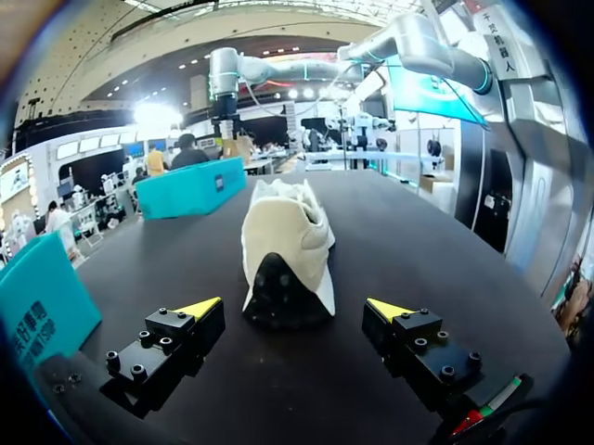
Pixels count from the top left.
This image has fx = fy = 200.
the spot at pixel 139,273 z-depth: 0.265 m.
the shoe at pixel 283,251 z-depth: 0.142 m.
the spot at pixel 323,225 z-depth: 0.185 m.
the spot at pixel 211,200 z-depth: 0.541 m.
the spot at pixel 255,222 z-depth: 0.145 m.
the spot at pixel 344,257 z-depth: 0.279 m.
